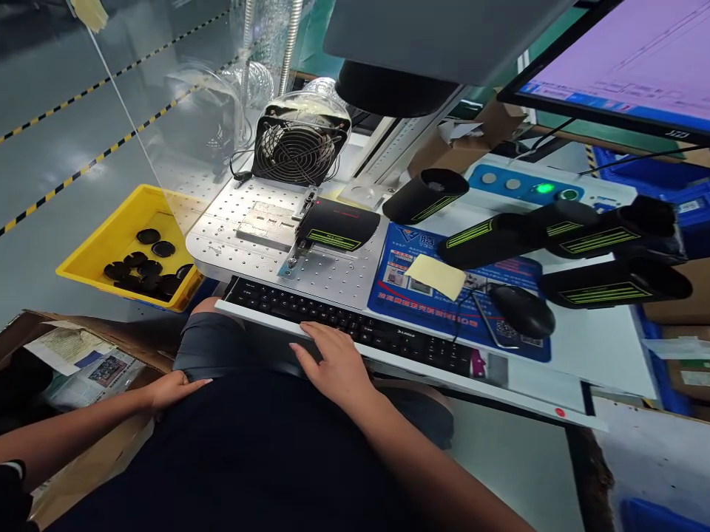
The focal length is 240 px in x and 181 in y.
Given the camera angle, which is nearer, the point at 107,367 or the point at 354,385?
the point at 354,385

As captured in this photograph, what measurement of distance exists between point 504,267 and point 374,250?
0.275m

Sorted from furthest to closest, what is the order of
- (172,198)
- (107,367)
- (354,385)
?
1. (107,367)
2. (172,198)
3. (354,385)

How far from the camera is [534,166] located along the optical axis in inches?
28.71

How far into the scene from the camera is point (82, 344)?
31.0 cm

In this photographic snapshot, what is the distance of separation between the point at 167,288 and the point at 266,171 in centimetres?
54.2

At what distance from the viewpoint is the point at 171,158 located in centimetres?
40.2

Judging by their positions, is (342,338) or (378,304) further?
(378,304)

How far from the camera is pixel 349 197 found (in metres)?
0.548

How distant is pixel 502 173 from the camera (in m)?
0.691

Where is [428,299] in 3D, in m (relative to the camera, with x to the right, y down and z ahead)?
(0.115, 0.079, 0.508)

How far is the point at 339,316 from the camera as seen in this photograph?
1.530 feet

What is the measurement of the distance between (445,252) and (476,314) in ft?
0.506

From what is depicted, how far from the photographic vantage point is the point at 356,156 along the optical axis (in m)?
0.620

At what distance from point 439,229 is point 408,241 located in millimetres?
91

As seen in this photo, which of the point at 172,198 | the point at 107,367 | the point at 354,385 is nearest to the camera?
the point at 354,385

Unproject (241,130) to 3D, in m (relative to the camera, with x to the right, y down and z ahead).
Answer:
(-0.242, -0.417, 0.498)

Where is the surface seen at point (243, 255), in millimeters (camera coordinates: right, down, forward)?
(-183, -26, 379)

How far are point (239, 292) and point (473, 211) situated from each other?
1.855ft

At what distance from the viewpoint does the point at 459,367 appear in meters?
0.540

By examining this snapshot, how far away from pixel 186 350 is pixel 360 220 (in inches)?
20.16

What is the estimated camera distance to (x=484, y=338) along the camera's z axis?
1.701 feet

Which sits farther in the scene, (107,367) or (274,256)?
(107,367)
